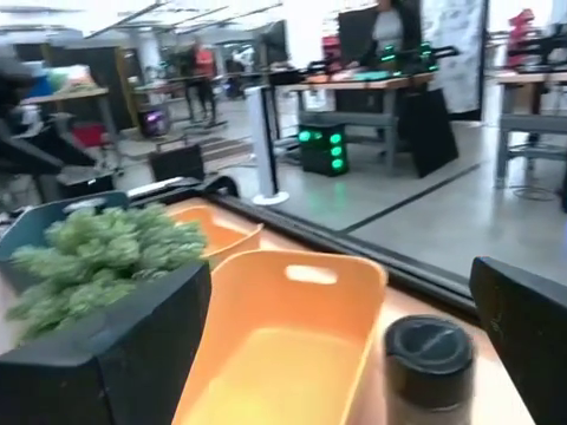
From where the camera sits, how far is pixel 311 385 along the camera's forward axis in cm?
29.3

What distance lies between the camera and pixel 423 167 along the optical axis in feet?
10.99

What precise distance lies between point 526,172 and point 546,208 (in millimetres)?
766

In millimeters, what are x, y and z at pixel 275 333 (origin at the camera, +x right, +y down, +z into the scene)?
(-6, 113, 357)

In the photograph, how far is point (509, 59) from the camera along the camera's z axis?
282.0cm

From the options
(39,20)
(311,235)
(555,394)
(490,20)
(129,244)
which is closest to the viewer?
(555,394)

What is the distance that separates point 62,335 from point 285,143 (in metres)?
4.40

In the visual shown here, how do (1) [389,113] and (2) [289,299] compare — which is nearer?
(2) [289,299]

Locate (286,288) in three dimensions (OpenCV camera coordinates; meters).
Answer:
(0.003, 0.070, 0.352)

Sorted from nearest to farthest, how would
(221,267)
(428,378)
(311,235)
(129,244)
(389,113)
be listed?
(428,378) → (129,244) → (221,267) → (311,235) → (389,113)

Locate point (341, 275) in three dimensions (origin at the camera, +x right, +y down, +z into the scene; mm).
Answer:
(51, 55, 329)

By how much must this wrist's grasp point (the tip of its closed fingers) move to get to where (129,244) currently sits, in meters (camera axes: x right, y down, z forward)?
(-0.126, 0.005, 0.171)

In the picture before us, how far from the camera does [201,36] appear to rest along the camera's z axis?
4881 millimetres

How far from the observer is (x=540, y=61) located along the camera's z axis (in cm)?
255.9

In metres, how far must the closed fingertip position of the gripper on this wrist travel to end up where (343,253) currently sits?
0.37

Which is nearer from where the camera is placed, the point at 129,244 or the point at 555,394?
the point at 555,394

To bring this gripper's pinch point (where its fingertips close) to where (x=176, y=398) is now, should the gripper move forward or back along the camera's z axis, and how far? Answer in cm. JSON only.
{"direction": "back", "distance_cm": 2.1}

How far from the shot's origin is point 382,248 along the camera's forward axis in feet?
7.28

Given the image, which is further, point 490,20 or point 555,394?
point 490,20

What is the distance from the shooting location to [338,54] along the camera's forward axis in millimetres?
3785

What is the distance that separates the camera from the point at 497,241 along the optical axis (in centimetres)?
211.7

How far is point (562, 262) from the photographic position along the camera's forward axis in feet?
6.03

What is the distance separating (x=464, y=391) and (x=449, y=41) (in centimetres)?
452.2

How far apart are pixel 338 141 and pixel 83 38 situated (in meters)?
3.30

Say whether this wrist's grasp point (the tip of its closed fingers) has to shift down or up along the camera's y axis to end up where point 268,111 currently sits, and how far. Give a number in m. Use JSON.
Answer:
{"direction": "up", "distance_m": 0.807}

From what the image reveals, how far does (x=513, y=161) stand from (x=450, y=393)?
3561 millimetres

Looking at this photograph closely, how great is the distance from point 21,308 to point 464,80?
465.3cm
